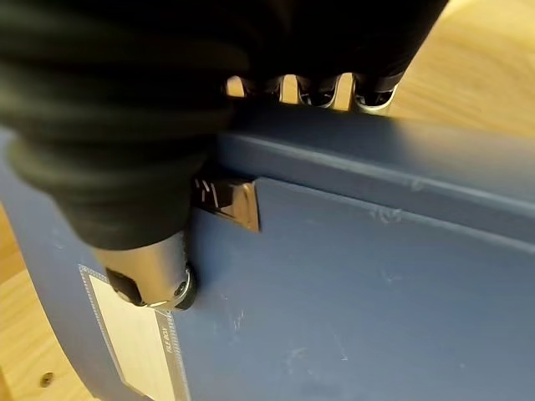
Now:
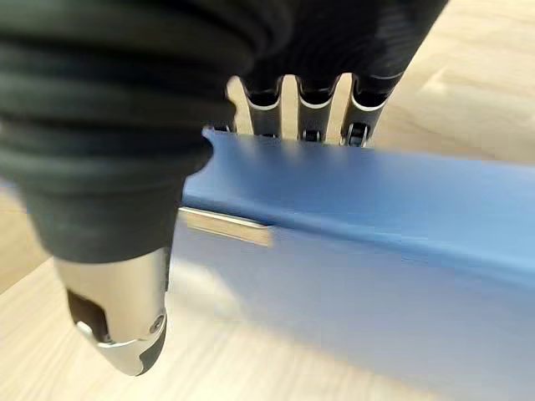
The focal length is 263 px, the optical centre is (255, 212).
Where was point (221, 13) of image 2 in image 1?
on the gripper
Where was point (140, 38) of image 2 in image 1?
on the gripper
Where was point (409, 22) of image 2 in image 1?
on the gripper
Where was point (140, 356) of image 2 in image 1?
moved
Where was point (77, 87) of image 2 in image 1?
on the gripper
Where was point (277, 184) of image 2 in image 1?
moved
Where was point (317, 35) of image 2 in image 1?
on the gripper
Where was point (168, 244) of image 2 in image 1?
on the gripper
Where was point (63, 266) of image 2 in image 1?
on the gripper
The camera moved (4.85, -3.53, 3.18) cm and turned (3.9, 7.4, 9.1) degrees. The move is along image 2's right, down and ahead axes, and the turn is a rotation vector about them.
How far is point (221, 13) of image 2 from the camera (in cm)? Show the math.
Match in image 1: it moves with the camera, so can't triangulate
Depth ≈ 4.8 cm
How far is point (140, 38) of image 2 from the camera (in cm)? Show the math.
Match in image 1: it moves with the camera, so can't triangulate
Depth ≈ 4.1 cm
